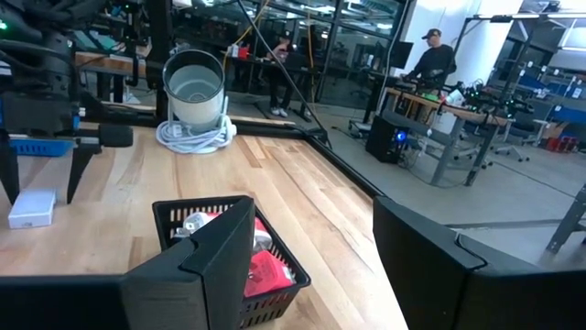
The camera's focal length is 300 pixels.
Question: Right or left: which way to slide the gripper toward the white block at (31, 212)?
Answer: left

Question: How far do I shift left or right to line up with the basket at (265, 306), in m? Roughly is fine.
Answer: left: 0.03 m

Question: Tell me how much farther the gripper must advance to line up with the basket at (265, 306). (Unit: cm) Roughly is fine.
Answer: 10 cm

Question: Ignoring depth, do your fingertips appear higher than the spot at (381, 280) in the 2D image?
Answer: yes

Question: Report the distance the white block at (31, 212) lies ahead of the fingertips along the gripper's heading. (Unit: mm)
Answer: 186 mm

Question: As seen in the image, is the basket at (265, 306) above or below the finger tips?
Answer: below

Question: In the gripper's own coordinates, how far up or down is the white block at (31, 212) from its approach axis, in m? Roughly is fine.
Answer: down: 0.11 m

